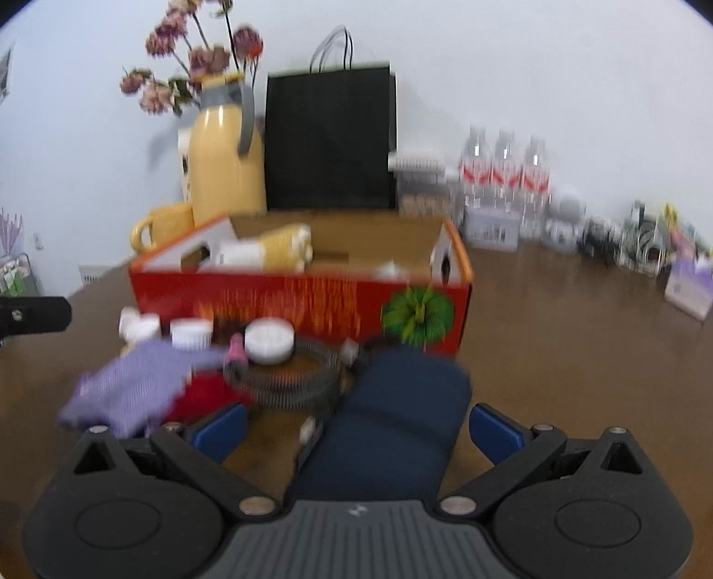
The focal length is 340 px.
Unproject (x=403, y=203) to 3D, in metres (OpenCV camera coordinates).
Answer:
(0.084, -0.157, 0.607)

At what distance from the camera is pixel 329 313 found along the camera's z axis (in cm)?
27.6

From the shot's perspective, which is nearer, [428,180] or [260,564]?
[260,564]

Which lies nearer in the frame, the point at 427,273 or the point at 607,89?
the point at 427,273

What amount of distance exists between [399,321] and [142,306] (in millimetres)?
263

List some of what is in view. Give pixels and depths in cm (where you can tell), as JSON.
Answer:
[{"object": "dark coiled spring", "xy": [289, 379]}, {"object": "folded navy cloth", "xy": [395, 425], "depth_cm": 16.2}, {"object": "red cardboard box", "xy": [303, 300], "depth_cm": 27.4}]

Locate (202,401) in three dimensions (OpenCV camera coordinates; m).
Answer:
(-0.091, 0.064, 0.179)

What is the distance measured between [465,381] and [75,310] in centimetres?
50.3

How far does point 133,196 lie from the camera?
2.852ft

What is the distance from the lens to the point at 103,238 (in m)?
0.963

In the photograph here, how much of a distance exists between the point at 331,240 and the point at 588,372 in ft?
1.207

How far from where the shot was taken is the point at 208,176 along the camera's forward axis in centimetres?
51.8

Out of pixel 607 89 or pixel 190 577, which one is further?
pixel 607 89

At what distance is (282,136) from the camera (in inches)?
24.45

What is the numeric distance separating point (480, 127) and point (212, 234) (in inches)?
21.00

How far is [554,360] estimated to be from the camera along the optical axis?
0.897 feet

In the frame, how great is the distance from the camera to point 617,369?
255 mm

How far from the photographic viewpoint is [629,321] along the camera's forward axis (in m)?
0.342
